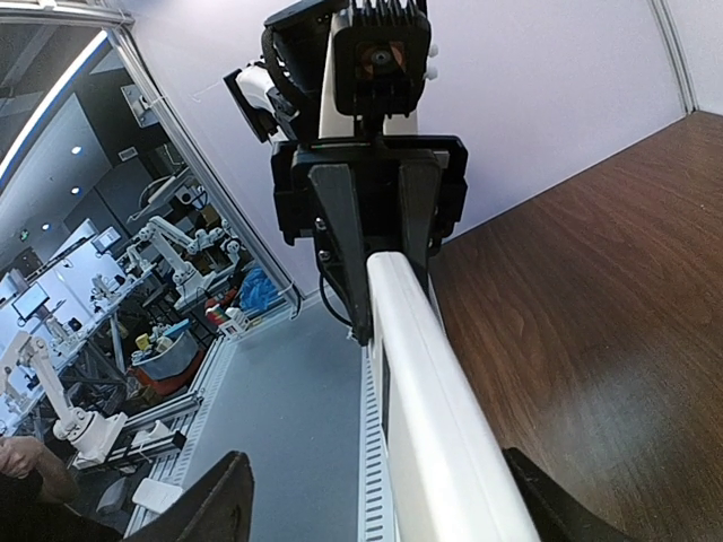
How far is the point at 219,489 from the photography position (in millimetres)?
71

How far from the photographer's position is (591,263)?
441 mm

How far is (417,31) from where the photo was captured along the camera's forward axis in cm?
11.7

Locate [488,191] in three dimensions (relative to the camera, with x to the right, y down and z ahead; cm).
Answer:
(23.7, -15.1, 71.3)

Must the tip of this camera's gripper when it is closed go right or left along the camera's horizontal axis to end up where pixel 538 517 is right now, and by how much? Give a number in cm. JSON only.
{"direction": "right", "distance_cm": 3.3}

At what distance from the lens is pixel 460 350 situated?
0.46 metres

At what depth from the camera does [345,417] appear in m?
0.46

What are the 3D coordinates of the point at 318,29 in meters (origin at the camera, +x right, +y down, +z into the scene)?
(-0.028, -0.139, 0.192)

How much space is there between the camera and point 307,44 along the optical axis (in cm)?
19.9

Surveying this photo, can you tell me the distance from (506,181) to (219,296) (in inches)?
39.27

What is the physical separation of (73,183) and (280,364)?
166.29 inches

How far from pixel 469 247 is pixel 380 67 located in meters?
0.55

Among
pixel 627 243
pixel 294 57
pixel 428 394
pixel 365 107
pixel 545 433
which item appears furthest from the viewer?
pixel 627 243

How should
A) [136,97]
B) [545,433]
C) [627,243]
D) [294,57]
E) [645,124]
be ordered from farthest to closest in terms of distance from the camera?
1. [136,97]
2. [645,124]
3. [627,243]
4. [545,433]
5. [294,57]

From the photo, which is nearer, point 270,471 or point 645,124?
point 270,471

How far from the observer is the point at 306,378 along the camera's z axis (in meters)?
0.58

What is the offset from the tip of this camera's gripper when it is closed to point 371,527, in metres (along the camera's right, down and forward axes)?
(0.002, 0.191, 0.215)

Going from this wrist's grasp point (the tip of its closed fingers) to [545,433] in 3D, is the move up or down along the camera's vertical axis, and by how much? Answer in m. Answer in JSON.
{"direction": "down", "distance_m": 0.095}

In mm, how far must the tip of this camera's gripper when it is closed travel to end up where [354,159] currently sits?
132

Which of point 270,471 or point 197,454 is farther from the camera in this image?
point 197,454

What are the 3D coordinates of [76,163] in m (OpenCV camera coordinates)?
(-3.180, -1.156, 3.248)

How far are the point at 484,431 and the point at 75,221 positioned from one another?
473.6cm

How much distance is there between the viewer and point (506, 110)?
64.2cm

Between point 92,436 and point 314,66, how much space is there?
2.881 ft

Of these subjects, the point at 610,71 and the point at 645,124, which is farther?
the point at 645,124

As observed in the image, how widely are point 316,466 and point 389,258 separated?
0.36 m

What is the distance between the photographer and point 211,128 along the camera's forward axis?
0.67 metres
